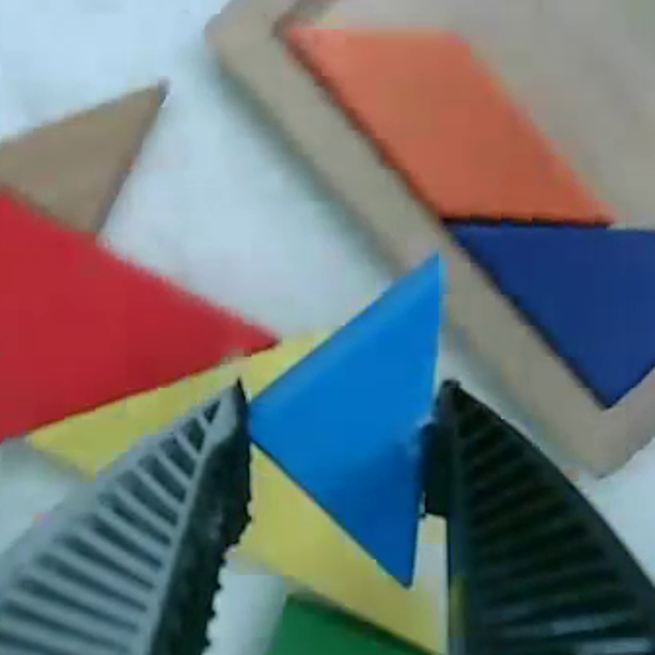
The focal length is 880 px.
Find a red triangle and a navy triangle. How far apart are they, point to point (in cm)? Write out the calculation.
Red triangle: at (22, 281), depth ≈ 18.3 cm
Navy triangle: at (618, 295), depth ≈ 17.5 cm
Difference across the image ≈ 12.1 cm
Depth difference = 18.3 - 17.5 = 0.8 cm
Straight-line distance = √(difference across the image² + depth difference²) = √(12.1² + 0.8²) = 12.1 cm
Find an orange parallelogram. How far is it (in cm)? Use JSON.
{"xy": [443, 127], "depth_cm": 17.8}
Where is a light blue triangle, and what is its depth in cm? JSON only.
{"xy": [355, 383], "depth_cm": 11.3}
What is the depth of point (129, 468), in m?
0.10
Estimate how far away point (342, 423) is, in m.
0.12
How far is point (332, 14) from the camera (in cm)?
18.5
